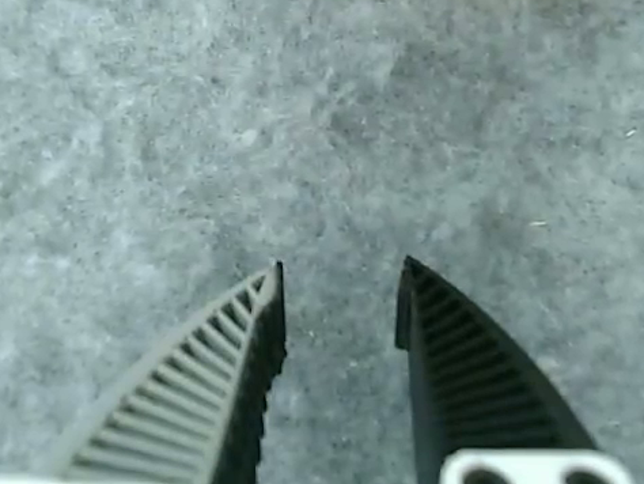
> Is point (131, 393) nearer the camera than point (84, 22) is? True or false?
true
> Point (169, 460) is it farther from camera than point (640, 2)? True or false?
false
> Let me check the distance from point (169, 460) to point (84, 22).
5.9 inches
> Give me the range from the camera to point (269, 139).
7.0 inches
